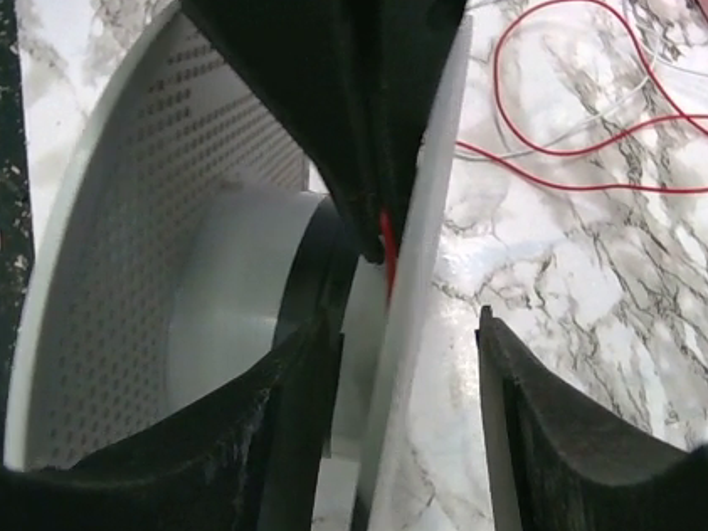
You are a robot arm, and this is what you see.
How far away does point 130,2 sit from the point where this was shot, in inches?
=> About 15.4 in from the camera.
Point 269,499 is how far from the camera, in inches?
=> I'd estimate 3.8 in.
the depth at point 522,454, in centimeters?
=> About 8.5 cm.
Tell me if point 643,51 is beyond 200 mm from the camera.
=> yes
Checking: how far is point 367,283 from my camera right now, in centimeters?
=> It's roughly 17.8 cm from the lens.
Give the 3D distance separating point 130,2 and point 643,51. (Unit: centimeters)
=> That's roughly 29.6 cm.
